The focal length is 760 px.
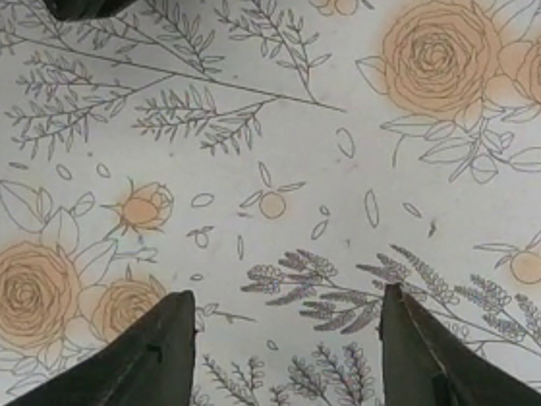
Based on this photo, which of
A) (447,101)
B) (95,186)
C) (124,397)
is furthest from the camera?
(95,186)

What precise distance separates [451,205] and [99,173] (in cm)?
12.8

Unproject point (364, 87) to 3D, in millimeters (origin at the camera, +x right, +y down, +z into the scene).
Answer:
(33, -40, 265)

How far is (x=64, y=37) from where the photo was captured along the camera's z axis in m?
0.290

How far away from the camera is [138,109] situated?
0.923 feet

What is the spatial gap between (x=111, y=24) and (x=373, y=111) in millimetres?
104

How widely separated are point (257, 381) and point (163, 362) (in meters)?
0.157

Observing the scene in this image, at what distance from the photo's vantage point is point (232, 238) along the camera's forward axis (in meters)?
0.270

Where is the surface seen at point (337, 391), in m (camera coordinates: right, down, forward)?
(0.023, 0.064, 0.258)

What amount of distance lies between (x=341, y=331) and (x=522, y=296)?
0.062 meters

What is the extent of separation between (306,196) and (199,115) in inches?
1.94

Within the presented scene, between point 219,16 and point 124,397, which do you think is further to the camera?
point 219,16

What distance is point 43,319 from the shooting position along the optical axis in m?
0.282

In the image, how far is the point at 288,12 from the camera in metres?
0.273

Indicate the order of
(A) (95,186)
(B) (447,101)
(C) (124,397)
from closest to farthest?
(C) (124,397) → (B) (447,101) → (A) (95,186)

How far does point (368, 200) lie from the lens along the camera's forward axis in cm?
26.2

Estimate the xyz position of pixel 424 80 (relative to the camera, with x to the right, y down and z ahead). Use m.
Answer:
(0.053, -0.042, 0.262)

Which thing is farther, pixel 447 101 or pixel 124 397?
pixel 447 101

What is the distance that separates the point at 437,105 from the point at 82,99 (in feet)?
0.428

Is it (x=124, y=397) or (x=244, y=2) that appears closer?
(x=124, y=397)

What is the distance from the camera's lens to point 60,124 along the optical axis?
0.942ft

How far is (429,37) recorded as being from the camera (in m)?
0.262

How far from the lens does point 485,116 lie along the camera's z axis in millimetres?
256
